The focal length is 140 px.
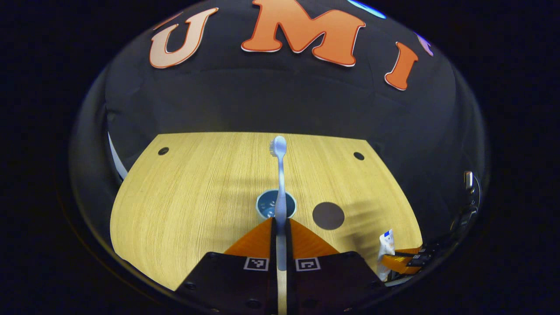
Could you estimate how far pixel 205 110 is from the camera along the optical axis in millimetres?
526

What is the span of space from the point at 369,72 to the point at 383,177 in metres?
0.55

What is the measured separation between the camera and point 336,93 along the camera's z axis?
50.4 centimetres

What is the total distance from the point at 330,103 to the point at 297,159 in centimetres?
32.0

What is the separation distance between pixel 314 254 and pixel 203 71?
62.6cm

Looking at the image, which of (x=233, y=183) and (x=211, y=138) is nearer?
(x=233, y=183)

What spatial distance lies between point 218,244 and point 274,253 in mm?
306

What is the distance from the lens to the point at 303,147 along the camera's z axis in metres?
0.63

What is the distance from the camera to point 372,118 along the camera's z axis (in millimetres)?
598

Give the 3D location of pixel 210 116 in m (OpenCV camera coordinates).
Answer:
(-0.309, -0.224, 0.552)

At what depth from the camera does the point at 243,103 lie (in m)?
0.53

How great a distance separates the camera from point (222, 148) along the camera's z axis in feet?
1.87

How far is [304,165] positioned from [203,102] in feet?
1.71

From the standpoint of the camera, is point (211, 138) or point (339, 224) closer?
point (339, 224)

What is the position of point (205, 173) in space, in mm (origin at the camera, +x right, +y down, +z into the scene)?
(-265, 57, 457)

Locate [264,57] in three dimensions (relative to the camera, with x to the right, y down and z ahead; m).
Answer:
(-0.053, -0.411, 0.369)

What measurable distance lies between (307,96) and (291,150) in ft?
0.89

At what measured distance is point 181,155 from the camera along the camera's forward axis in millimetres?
508

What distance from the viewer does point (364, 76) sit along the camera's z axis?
16.67 inches

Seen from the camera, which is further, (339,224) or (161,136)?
(161,136)

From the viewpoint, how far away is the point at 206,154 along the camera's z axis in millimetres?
534
